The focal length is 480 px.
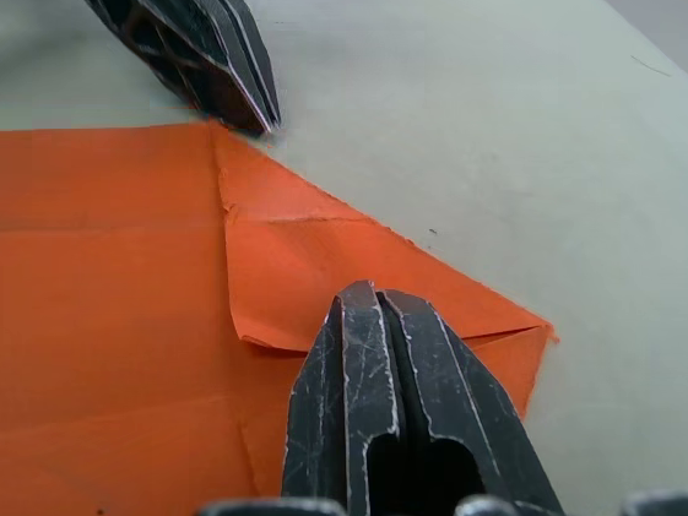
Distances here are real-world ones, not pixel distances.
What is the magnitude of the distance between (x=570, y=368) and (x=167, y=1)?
13.2cm

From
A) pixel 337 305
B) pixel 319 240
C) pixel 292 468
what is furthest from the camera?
pixel 319 240

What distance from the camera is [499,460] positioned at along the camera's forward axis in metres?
0.057

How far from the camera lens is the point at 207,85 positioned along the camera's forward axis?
0.437 ft

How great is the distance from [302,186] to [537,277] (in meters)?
0.068

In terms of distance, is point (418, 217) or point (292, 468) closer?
point (292, 468)

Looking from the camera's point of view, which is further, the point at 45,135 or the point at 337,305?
the point at 45,135

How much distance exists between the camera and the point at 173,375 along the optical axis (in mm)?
95

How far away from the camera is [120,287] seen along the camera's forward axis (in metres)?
0.104

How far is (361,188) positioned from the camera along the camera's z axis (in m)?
0.139

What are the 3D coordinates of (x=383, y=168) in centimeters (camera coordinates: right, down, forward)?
(1.2, -2.7, 14.5)

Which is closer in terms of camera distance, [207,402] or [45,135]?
[207,402]

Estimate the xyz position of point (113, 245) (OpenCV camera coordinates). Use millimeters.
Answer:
(-53, -3, 110)

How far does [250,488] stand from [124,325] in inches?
1.65

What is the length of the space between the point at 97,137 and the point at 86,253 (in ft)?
0.128

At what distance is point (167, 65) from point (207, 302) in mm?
72

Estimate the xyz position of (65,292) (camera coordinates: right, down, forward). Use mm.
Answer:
(-59, 7, 101)

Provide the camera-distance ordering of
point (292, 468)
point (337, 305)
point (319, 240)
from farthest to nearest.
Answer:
point (319, 240) → point (337, 305) → point (292, 468)

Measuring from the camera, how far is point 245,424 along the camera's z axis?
0.090m

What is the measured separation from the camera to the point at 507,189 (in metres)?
0.146

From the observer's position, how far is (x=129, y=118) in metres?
0.141

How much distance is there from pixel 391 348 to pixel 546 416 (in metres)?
0.049

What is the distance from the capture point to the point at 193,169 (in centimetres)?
12.7
